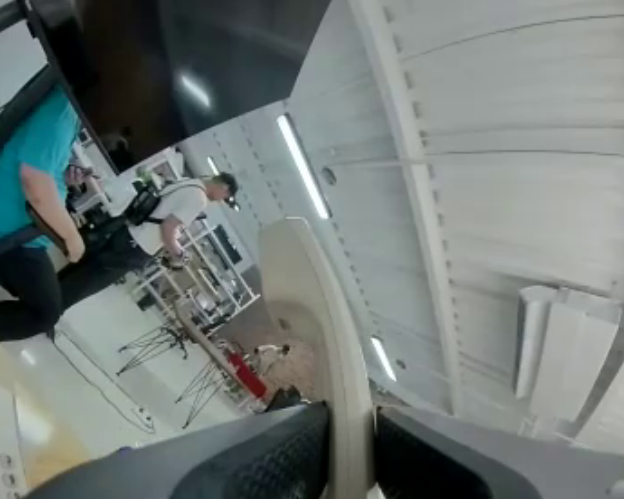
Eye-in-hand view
Operator: Find out if the handset at (349, 447) is farther than 0.2 m from the camera
a. No
b. Yes
Robot: a
Operator: What is the depth value of the spot at pixel (313, 436)?
a. 0.26 m
b. 0.08 m
c. 0.15 m
d. 0.05 m
Robot: b
Operator: What's the distance to the spot at pixel (259, 201) from the camera position?
a. 17.33 m
b. 5.28 m
c. 9.57 m
Robot: b
Operator: Does the spot at pixel (340, 118) or the spot at pixel (149, 273) sit farther from the camera?
a. the spot at pixel (340, 118)
b. the spot at pixel (149, 273)
Robot: b
